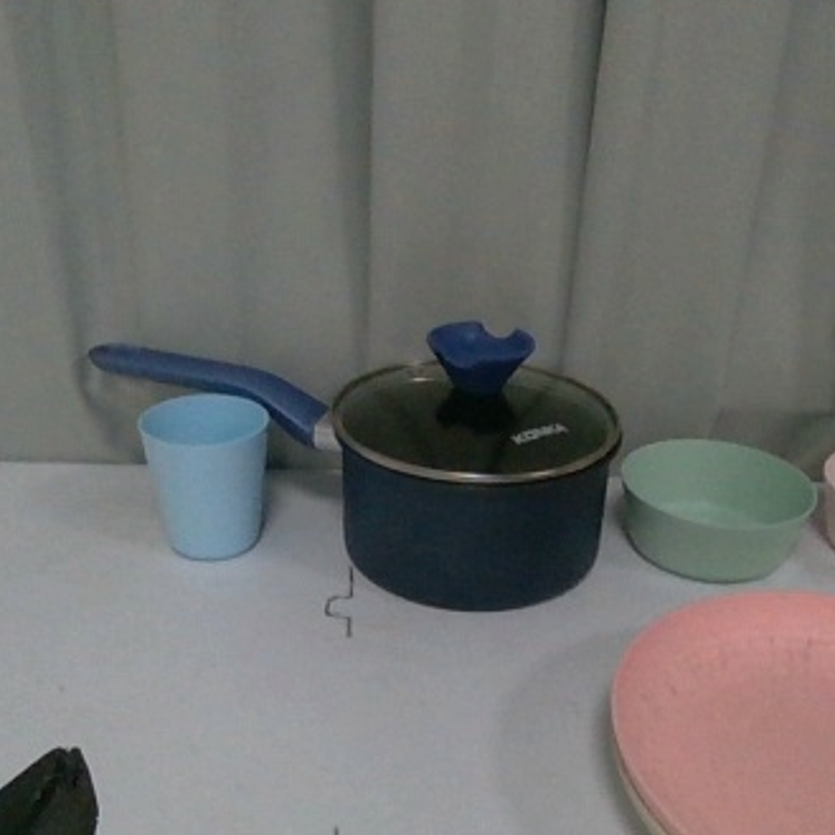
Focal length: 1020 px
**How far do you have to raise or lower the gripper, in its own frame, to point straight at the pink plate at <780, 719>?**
The gripper should go 25cm down.

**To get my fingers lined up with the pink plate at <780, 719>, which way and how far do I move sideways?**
Around 18cm right.

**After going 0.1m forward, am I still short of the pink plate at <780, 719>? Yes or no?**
Yes

